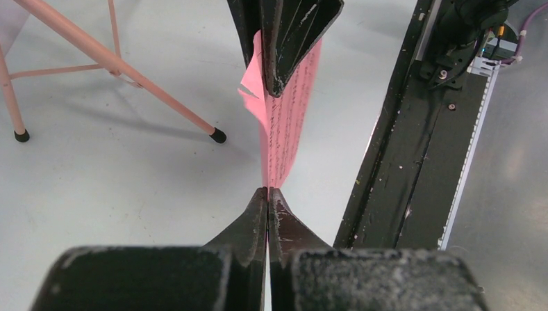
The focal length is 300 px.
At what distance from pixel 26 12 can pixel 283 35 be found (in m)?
0.661

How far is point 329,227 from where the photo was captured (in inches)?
18.33

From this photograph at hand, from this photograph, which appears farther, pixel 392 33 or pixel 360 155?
pixel 392 33

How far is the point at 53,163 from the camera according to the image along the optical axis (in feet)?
1.715

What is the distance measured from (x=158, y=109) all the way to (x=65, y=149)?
18.2 cm

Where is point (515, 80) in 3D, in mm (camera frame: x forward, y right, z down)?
(482, 390, -122)

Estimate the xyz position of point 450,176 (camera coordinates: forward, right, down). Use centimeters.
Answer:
(46.1, 27.2, 3.2)

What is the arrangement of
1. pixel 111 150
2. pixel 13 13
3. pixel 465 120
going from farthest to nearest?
pixel 13 13, pixel 111 150, pixel 465 120

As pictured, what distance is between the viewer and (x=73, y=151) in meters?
0.525

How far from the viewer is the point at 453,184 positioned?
0.458 metres

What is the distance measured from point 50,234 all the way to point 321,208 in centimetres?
45.7

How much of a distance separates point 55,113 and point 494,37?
2.554 ft

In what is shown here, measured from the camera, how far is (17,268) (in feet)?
1.613

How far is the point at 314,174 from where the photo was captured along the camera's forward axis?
0.484m

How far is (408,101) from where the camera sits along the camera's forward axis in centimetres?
49.1

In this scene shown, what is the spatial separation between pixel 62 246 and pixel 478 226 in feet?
2.176

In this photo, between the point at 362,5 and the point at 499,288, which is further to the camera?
the point at 362,5

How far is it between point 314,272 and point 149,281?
0.018 m

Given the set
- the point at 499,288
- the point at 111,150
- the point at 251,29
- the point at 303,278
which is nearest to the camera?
the point at 303,278

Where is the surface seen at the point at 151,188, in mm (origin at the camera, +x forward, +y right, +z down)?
(500, -206, 56)

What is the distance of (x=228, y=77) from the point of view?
52.7 centimetres

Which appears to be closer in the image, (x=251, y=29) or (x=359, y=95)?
(x=251, y=29)

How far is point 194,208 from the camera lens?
48.8 cm
